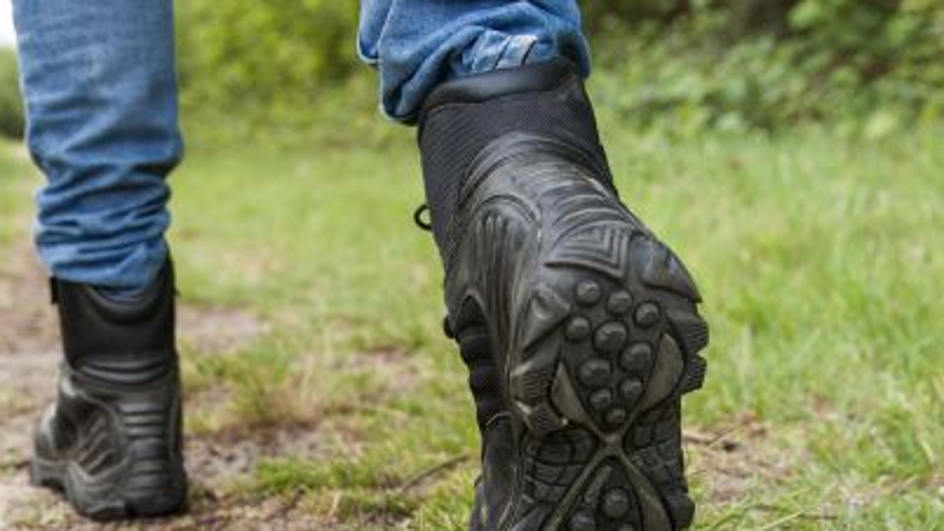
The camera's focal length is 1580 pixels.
> Quick one: depth of the black hiking boot at (560, 332)?
0.804 m
